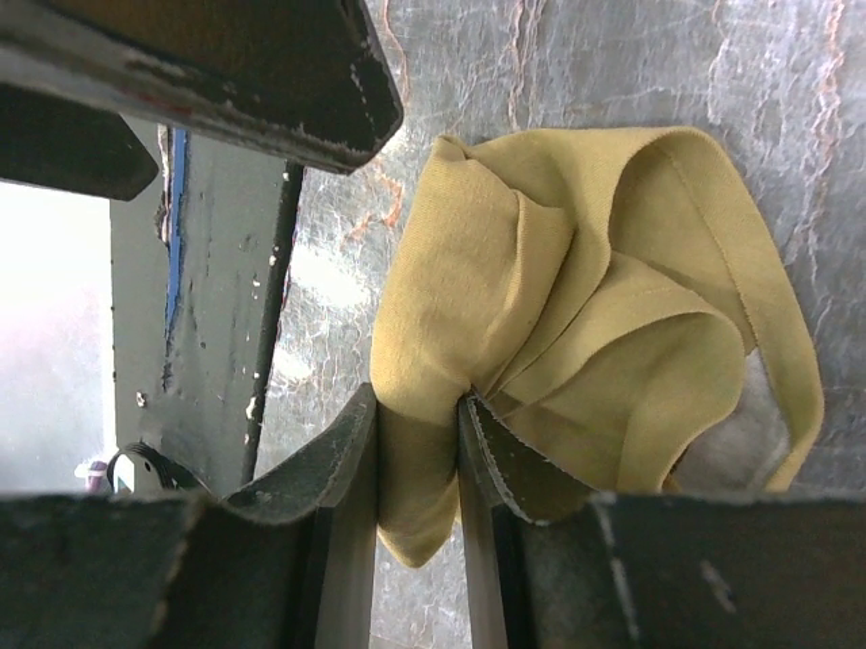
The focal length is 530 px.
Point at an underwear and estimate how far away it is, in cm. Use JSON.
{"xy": [582, 338], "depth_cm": 12.0}
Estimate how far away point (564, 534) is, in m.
0.042
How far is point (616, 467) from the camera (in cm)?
12.8
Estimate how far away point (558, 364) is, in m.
0.125
